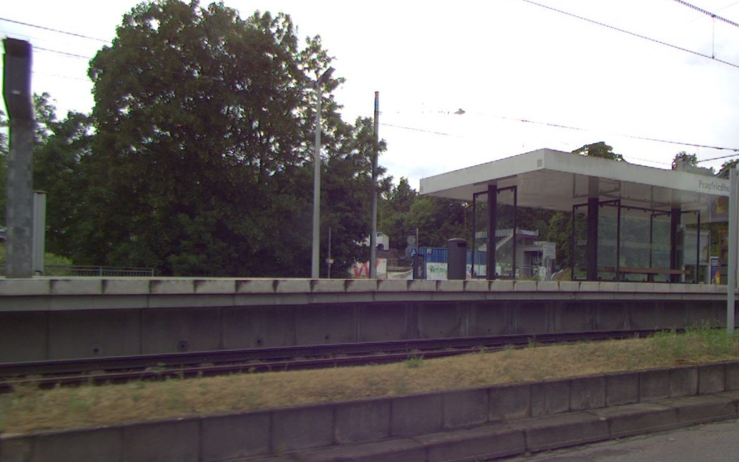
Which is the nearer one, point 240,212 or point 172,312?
point 172,312

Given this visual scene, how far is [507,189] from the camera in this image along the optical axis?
1657 centimetres

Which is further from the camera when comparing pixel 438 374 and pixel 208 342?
pixel 208 342

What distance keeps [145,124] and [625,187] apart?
848 inches

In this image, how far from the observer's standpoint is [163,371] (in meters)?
6.65

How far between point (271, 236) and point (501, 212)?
48.0 m

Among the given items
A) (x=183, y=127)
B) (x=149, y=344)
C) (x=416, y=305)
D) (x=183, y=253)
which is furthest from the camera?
(x=183, y=127)

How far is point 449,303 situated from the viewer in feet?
39.2

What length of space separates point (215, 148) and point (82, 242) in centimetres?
827

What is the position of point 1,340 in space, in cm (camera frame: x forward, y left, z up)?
(848, 489, -141)

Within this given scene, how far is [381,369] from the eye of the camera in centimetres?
589

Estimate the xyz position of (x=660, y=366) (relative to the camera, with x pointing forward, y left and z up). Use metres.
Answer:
(6.45, -3.15, -1.40)

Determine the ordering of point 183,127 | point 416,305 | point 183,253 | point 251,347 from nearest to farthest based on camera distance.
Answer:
1. point 251,347
2. point 416,305
3. point 183,253
4. point 183,127

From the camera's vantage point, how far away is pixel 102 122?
34.0m

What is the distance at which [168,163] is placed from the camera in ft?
104

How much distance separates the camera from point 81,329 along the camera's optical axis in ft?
29.4

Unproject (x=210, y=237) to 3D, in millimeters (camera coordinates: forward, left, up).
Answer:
(31025, 7820, -348)

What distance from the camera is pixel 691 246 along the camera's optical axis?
19.0m

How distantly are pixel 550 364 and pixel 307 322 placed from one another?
5166 millimetres

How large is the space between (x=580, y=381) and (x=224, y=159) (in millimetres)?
26911

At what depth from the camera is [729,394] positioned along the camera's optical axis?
6.55m

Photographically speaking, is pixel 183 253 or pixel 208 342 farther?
pixel 183 253

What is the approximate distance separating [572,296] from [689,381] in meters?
6.85
